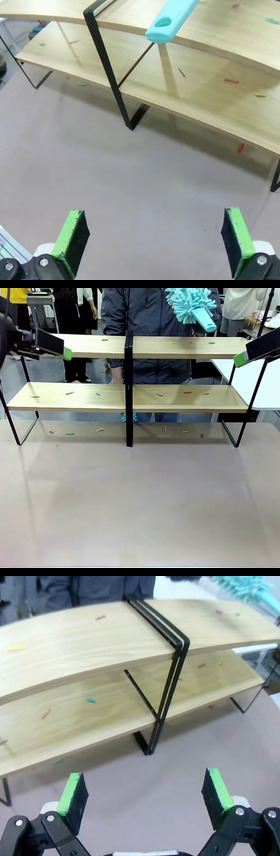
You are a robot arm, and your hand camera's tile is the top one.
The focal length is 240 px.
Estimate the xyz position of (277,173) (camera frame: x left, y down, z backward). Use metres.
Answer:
(-0.337, 0.081, -0.516)

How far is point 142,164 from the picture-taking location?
593 millimetres

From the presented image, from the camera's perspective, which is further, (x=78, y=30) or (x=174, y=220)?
(x=78, y=30)

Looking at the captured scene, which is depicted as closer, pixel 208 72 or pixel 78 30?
pixel 208 72

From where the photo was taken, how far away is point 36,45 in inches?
26.18

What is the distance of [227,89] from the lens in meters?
0.463

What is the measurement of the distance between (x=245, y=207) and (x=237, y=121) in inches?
8.36

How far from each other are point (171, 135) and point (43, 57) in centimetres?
42.4

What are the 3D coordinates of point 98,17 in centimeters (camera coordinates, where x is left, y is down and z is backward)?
(6.9, -19.8, -35.0)

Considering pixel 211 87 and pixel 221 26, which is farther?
pixel 211 87

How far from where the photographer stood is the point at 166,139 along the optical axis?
615 millimetres

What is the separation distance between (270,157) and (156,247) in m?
0.354

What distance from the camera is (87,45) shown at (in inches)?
24.09

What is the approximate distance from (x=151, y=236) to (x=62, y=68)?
1.540 ft

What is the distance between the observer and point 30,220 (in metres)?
0.572

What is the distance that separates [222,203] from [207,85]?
0.267m

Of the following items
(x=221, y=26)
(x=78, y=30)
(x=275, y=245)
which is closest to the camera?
(x=221, y=26)

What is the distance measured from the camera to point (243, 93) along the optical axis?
45.2 centimetres

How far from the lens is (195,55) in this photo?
525mm

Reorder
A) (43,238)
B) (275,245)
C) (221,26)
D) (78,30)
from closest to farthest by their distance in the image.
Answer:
(221,26) < (275,245) < (43,238) < (78,30)

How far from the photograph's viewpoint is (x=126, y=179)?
582mm

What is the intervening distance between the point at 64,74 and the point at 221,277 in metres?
0.612

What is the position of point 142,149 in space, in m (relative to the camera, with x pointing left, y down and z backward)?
(-0.005, 0.024, -0.613)
